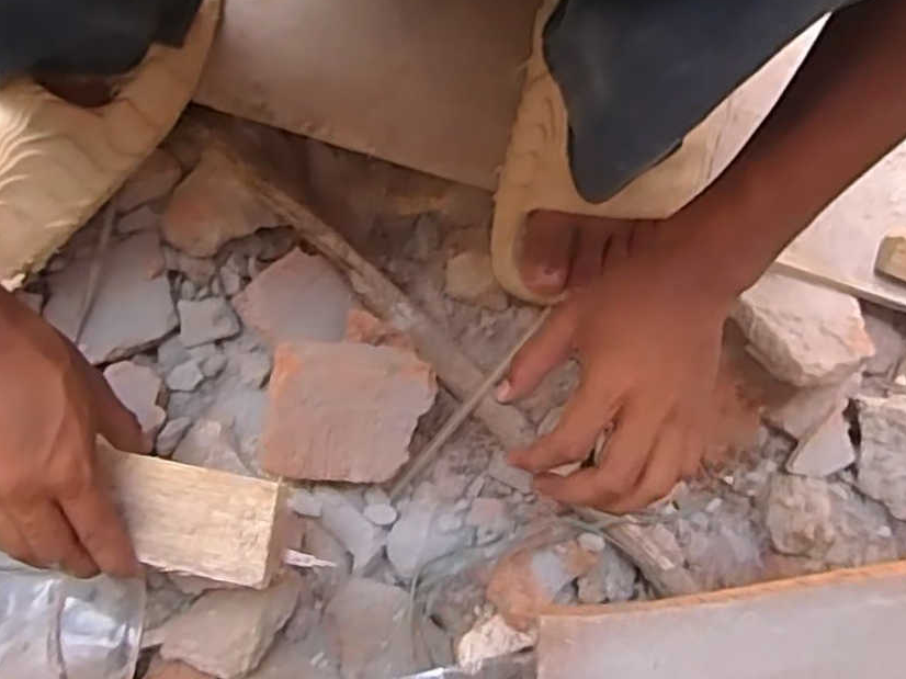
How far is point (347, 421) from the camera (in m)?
0.495
